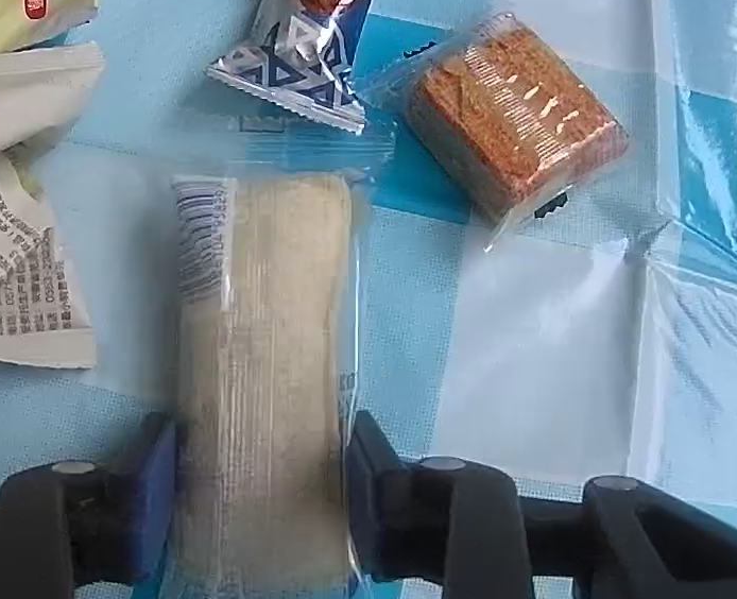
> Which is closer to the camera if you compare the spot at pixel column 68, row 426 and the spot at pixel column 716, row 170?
the spot at pixel column 68, row 426
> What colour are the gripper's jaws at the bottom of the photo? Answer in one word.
Black
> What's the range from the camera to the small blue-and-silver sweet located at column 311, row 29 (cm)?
18.3 cm
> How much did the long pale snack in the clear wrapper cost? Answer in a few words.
Can't tell from the photo.
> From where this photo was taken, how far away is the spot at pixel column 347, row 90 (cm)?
19.0 cm
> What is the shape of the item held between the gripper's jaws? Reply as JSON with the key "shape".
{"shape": "rectangular"}
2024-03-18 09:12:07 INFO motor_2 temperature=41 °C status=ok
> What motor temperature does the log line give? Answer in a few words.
41 °C
